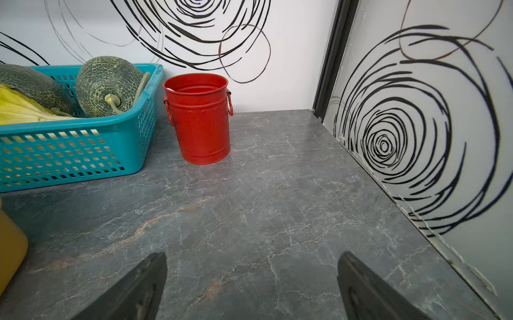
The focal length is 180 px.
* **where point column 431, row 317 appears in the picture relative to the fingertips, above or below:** Below.
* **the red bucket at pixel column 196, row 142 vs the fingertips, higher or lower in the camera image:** Higher.
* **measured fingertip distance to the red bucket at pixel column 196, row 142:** 22 cm.
